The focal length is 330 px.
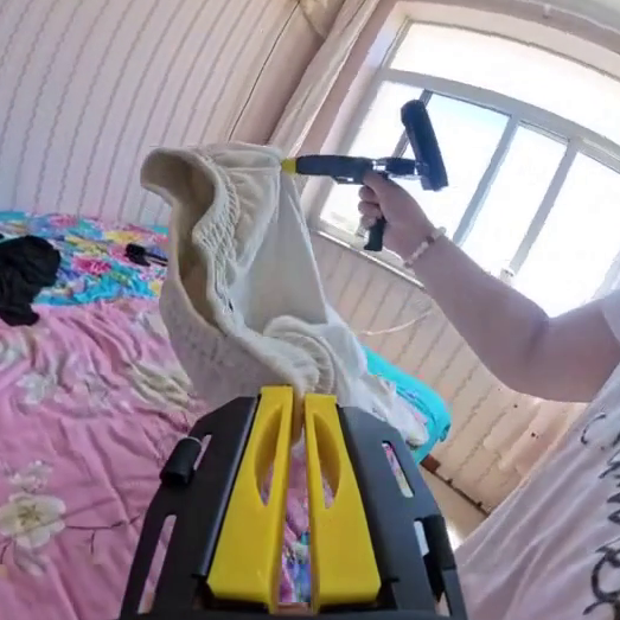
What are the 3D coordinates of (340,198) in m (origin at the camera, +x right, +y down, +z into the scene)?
(0.227, -0.839, 2.466)

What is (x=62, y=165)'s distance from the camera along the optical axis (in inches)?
58.59

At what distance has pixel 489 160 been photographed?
6.168ft

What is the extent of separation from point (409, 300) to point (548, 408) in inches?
38.72

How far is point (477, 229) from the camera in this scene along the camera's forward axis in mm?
1922

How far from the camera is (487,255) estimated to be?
6.163 feet

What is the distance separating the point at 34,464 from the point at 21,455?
0.091 feet

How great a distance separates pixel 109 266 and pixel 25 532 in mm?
1105

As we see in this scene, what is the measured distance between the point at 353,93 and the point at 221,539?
2.716 m

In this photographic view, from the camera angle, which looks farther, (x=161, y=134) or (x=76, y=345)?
(x=161, y=134)

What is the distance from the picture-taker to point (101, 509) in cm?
35.1

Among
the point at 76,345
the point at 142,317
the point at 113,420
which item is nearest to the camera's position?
the point at 113,420

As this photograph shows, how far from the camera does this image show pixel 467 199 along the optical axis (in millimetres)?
1962

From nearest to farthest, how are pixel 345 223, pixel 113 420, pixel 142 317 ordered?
pixel 113 420
pixel 142 317
pixel 345 223

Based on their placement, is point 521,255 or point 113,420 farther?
point 521,255

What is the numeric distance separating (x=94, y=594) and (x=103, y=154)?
2101 millimetres

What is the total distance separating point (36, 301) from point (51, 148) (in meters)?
1.262

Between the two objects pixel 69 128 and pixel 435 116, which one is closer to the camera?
pixel 69 128

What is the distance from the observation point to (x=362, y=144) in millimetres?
2349

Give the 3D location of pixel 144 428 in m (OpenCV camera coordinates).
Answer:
(-0.307, 0.205, 0.538)

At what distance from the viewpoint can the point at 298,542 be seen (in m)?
0.452

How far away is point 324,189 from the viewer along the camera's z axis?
2.485m

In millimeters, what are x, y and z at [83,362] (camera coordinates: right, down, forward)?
(-491, 90, 621)
